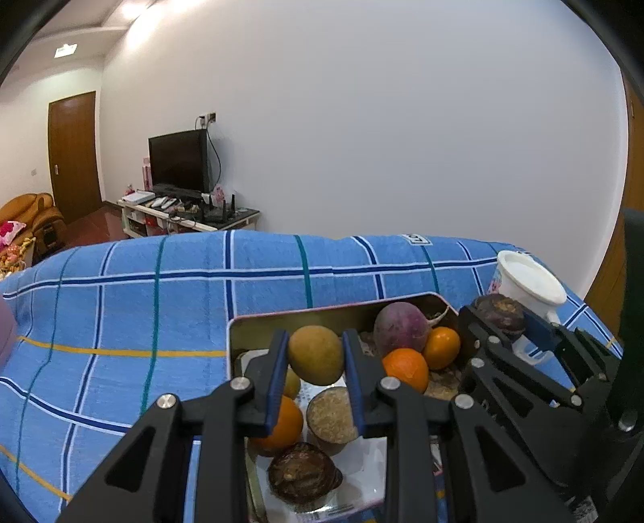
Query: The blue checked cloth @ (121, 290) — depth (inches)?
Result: It's about 7.8in away.
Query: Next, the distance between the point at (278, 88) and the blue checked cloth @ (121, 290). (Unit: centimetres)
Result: I get 131.9cm.
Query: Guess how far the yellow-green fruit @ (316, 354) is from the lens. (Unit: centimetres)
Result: The camera is 9.9cm from the yellow-green fruit @ (316, 354).
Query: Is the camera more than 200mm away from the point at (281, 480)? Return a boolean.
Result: false
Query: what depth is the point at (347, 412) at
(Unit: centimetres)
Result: Looks like 12.7cm.
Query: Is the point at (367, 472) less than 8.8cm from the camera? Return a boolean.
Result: false
